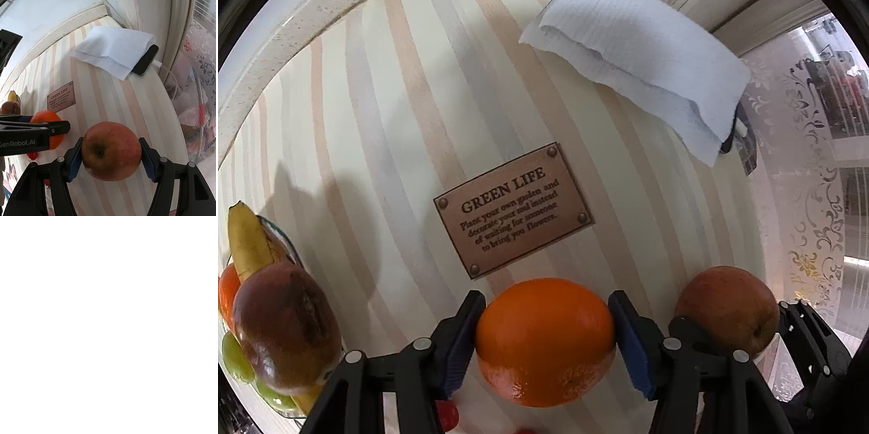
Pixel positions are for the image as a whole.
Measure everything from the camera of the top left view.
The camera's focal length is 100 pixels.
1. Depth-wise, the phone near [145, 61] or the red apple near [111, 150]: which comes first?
The red apple sits closer.
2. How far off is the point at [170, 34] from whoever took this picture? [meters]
Approximately 0.180 m.
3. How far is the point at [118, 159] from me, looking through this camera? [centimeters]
Maybe 6.8 cm.
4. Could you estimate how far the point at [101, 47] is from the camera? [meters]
Looks like 0.158 m.
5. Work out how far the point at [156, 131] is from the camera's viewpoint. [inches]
The depth is 4.8 in.
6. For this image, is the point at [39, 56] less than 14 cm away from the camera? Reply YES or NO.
NO.
